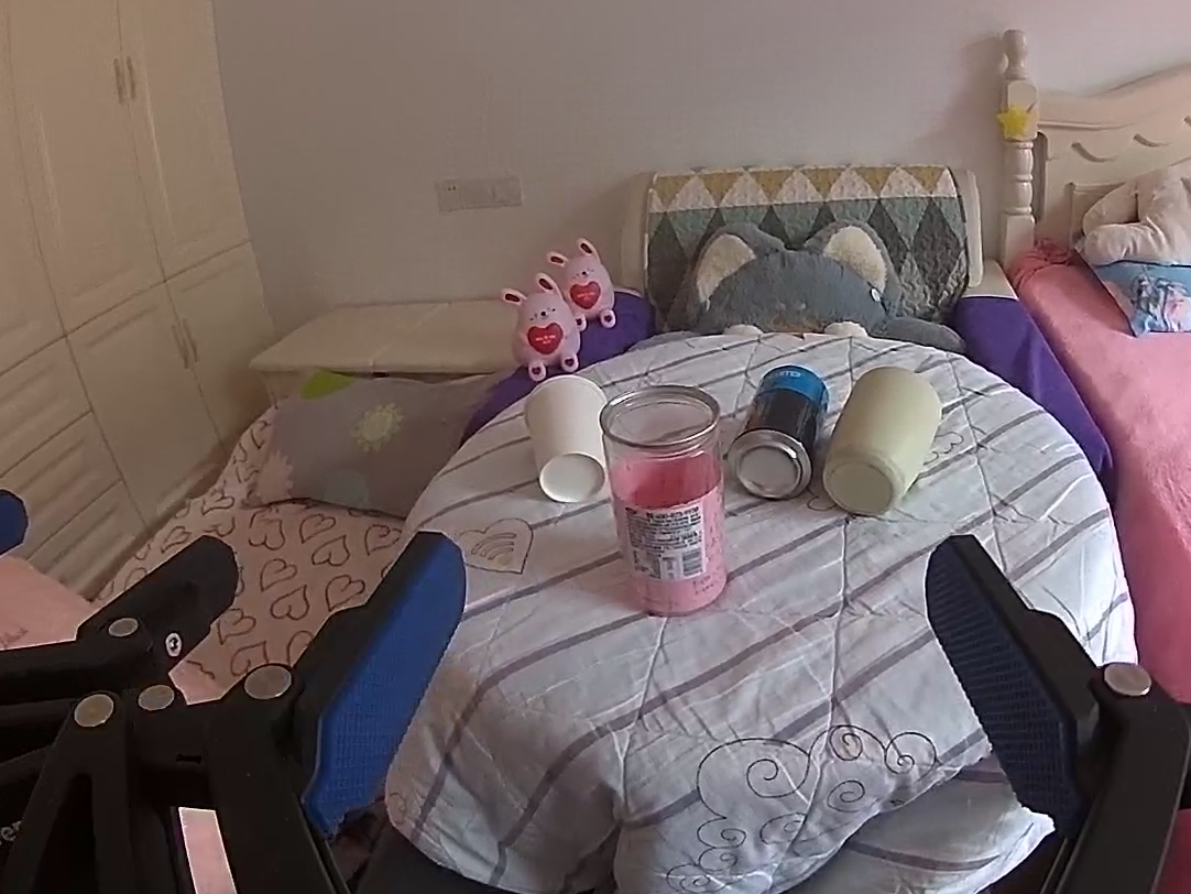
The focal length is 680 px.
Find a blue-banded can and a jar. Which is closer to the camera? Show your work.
Blue-banded can: at (774, 447), depth ≈ 49.2 cm
Jar: at (664, 467), depth ≈ 36.3 cm
Compare the depths: 36.3 < 49.2
Closer to the camera: jar
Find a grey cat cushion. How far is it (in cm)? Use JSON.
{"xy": [744, 279], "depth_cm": 126.3}
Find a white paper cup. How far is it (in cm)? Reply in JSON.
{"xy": [567, 407], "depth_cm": 54.7}
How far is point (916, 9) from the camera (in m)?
1.26
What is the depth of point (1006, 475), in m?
0.49
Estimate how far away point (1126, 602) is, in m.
0.41
